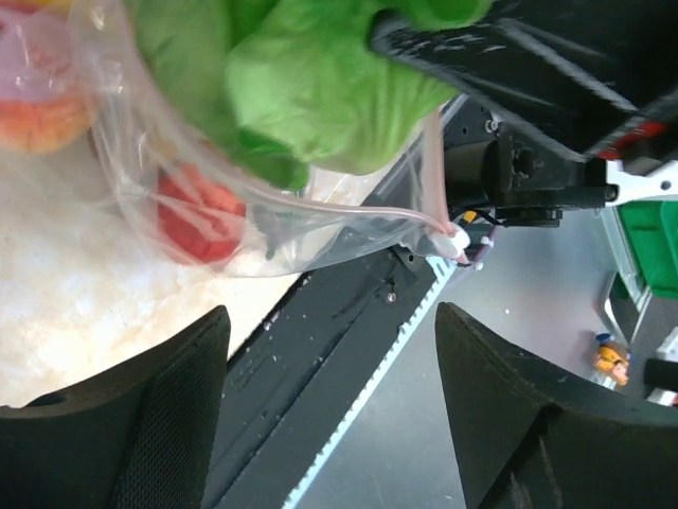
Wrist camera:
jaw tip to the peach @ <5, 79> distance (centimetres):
15.9
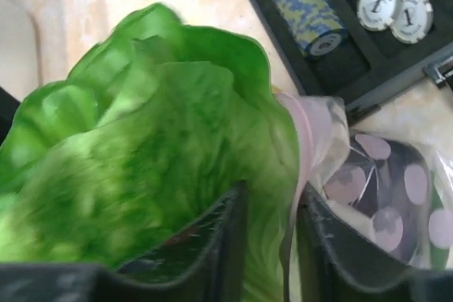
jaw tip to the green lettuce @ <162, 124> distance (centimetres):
5.1
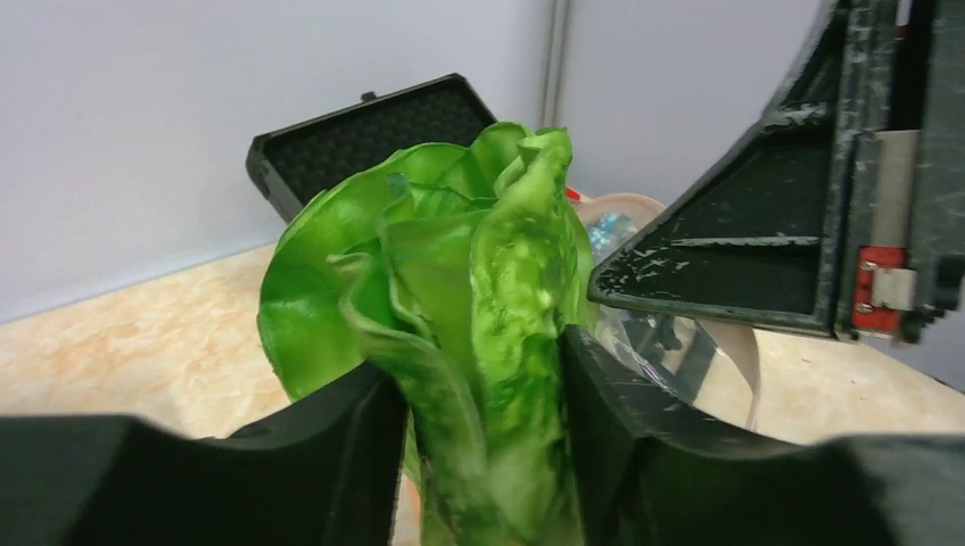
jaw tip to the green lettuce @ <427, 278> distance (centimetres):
4.8
